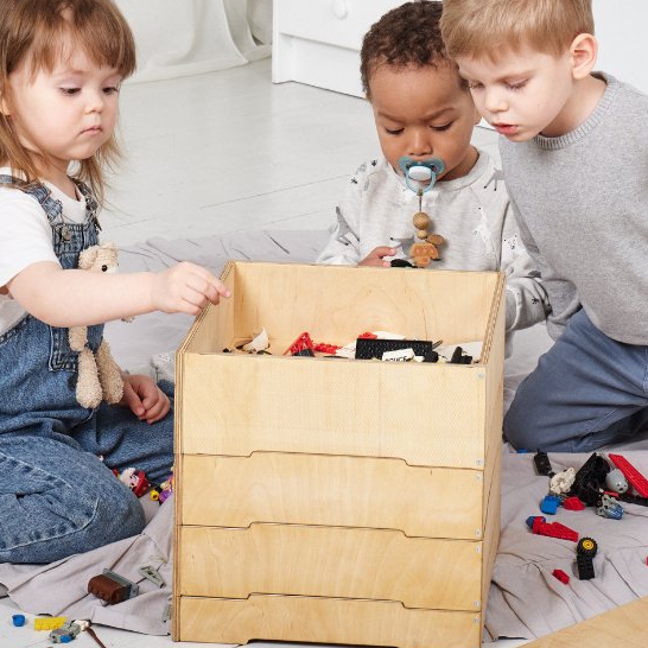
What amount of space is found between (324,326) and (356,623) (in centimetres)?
38

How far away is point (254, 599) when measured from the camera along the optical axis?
5.51 ft

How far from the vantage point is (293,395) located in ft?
5.23

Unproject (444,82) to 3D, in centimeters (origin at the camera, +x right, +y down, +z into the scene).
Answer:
(15, -29, 208)

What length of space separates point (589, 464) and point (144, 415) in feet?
1.77

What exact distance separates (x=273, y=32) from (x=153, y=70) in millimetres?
291

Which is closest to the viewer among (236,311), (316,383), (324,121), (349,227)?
(316,383)

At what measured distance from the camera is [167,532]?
1894 millimetres

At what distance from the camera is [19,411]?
1.96 m

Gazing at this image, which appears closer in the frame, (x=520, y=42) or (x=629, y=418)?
(x=520, y=42)

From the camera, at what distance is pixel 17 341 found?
1.93 meters

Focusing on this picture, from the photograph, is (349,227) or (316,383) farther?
(349,227)

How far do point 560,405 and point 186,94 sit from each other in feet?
6.48

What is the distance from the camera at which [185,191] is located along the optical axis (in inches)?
126

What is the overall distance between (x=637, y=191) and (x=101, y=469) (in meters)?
0.66

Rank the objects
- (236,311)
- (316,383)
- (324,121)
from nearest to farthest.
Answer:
(316,383) → (236,311) → (324,121)

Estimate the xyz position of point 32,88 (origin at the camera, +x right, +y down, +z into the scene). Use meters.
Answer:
(-0.31, -0.25, 1.85)

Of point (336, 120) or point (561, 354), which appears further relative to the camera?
point (336, 120)

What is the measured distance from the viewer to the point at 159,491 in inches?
80.3

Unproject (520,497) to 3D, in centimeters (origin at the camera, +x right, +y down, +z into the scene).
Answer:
(23, 20, 200)

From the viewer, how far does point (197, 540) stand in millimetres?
1653

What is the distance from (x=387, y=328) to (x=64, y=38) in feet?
1.53

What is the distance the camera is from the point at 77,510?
1863mm
